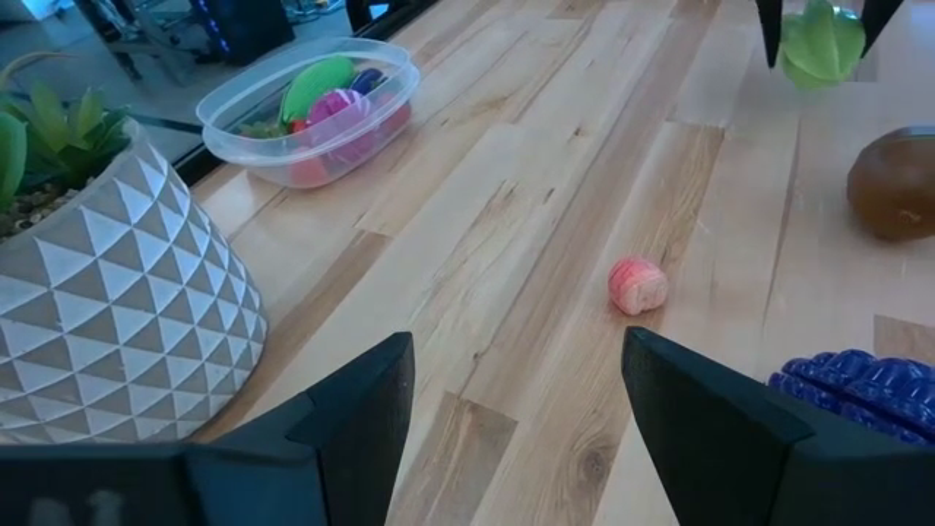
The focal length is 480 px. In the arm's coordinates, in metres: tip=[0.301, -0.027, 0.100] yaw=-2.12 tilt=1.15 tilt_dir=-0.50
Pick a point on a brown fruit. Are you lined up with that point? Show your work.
Brown fruit: pixel (893, 184)
Where the gripper would land, going straight down: (532, 518)
Gap right in the image ≈ 0.187 m
Gap up in the image ≈ 0.124 m
Image right, in the arm's axes = (cos(yaw), sin(yaw)) = (cos(-2.12), sin(-2.12)) = (-0.522, -0.853)
Image up, in the arm's axes = (-sin(yaw), cos(yaw)) = (0.853, -0.522)
Move = gap right × image right + gap up × image up = 0.187 × (-0.522, -0.853) + 0.124 × (0.853, -0.522) = (0.008, -0.224) m
New position = tip + move = (0.301, -0.027) + (0.008, -0.224) = (0.309, -0.251) m
Length of the move = √(0.008² + (-0.224)²) = 0.224 m
Lined up (within 0.02 m)? 0.224 ≥ 0.02, so no
